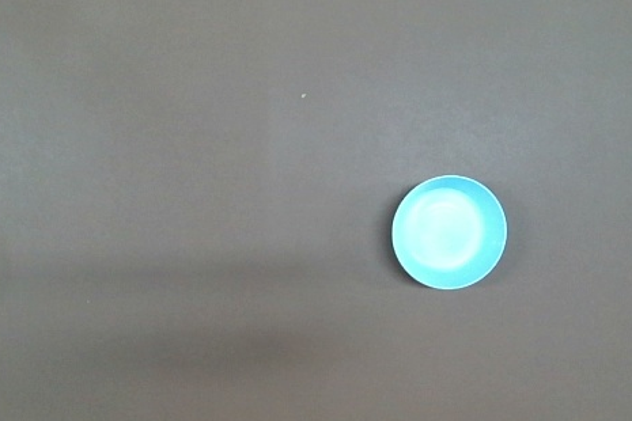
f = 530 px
Prompt: Estimate the blue bowl's real width, not how big it looks in the image. (in centimetres) Roughly is fine.
Response: 13 cm

Prompt: Tell me the distance between the camera and the blue bowl. (in centimetres) Roughly is fine.
Response: 59 cm

